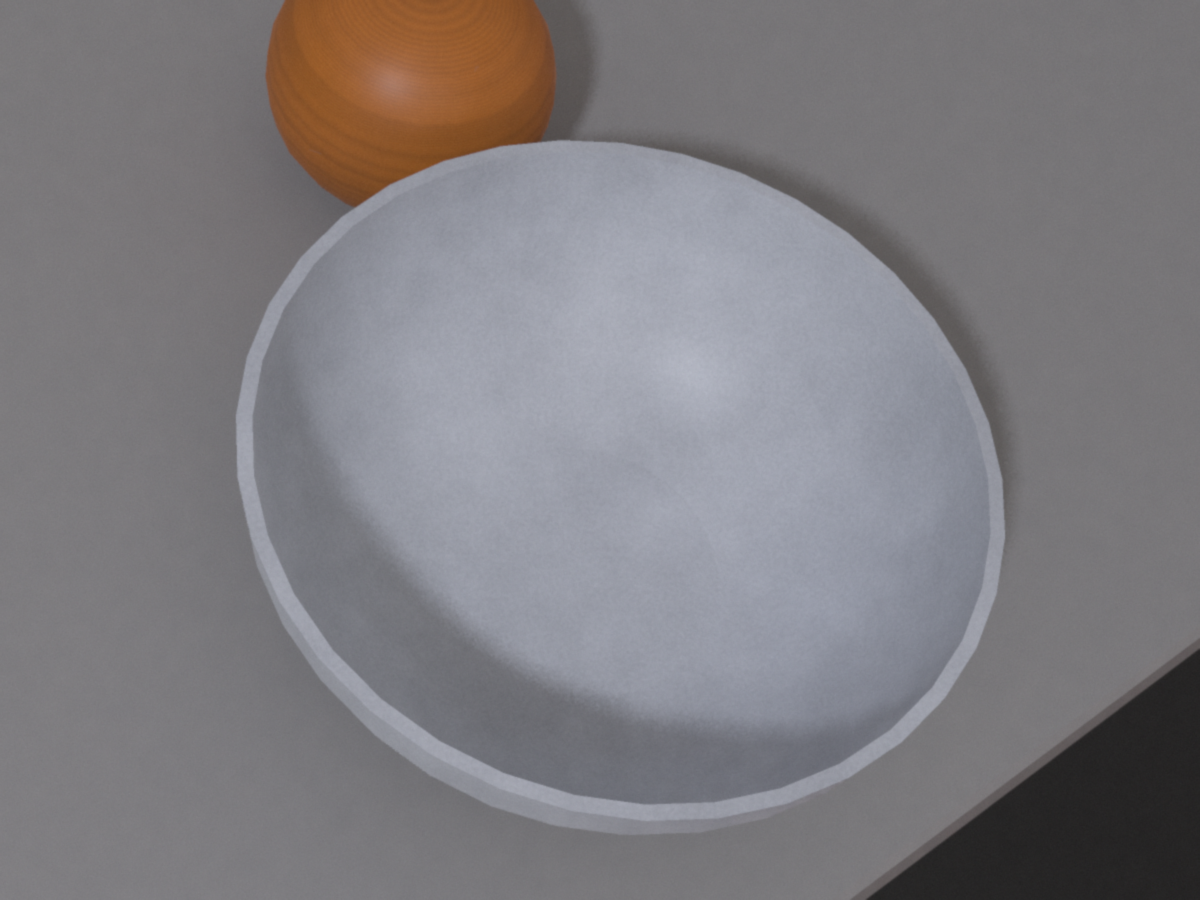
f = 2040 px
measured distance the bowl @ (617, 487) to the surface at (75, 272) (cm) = 13.0
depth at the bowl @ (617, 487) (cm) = 44.8
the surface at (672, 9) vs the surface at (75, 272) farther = surface at (672, 9)
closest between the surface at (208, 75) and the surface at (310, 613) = surface at (310, 613)
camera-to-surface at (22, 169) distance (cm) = 46.5
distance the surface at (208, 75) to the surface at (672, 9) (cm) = 12.3
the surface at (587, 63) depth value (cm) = 51.5
